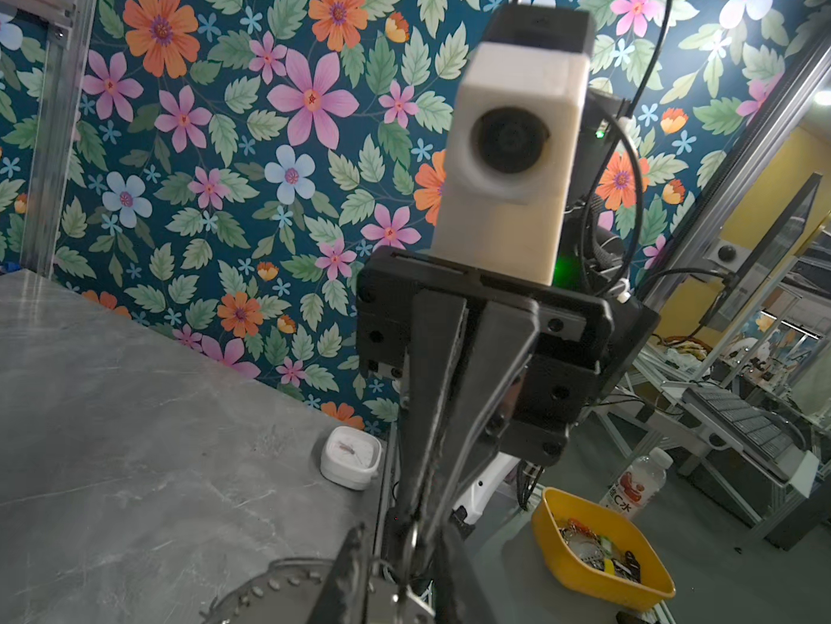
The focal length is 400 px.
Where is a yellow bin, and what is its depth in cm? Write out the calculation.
Pixel: (660, 585)
Opposite edges: (533, 527), (672, 580)
Span in pixels = √((672 - 533)² + (580 - 527)²) = 149 px
Real span ≈ 26.1 cm
Depth = focal length × real span / span in pixels = 400 × 26.1 / 149 = 70.1 cm
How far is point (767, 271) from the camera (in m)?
0.63
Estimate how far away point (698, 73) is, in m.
0.60
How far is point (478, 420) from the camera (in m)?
0.12
